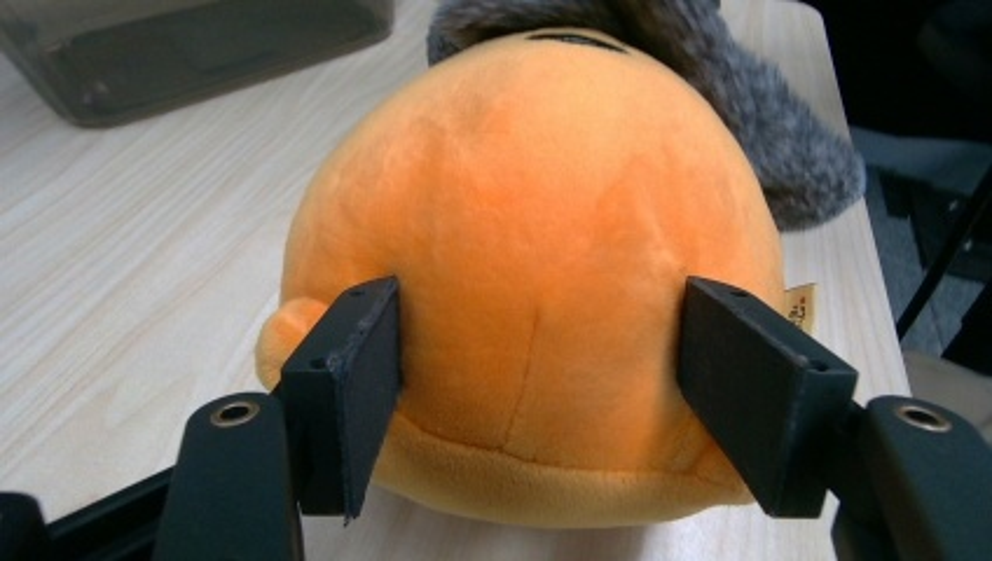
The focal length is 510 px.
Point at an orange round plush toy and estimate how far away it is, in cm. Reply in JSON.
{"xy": [539, 234], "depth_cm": 8.7}
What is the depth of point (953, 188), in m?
1.25
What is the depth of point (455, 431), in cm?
9.3
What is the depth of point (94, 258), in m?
0.21
